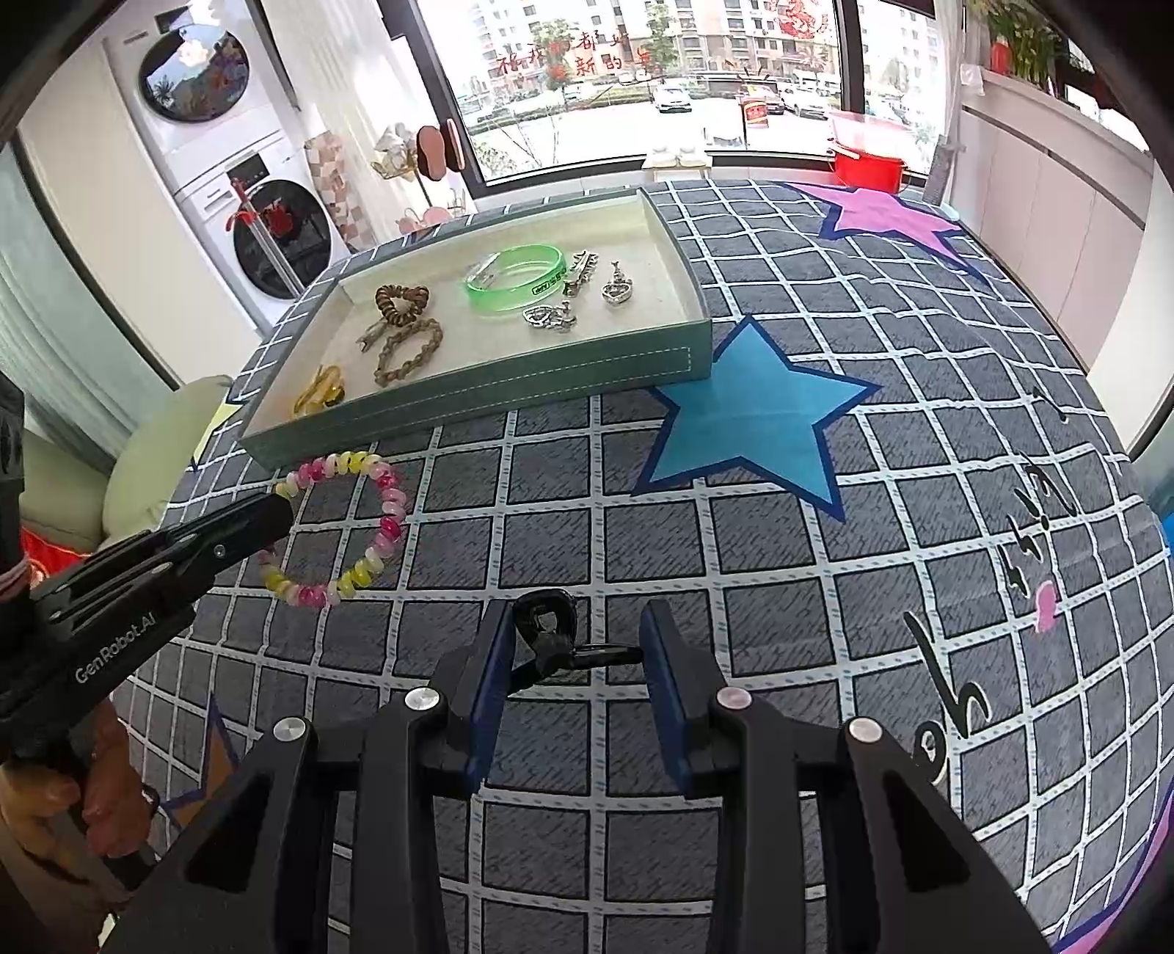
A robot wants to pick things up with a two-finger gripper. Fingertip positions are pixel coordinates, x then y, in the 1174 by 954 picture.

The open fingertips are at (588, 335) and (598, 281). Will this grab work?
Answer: No

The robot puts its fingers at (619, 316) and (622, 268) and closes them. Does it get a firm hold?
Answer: Yes

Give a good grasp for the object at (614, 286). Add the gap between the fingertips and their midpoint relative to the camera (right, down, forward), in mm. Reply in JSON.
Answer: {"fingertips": [[610, 321], [622, 265]], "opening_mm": 70, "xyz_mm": [27, -134, 265]}

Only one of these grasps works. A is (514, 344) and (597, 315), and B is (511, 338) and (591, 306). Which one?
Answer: B

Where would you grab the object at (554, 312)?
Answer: [[517, 338], [583, 306]]

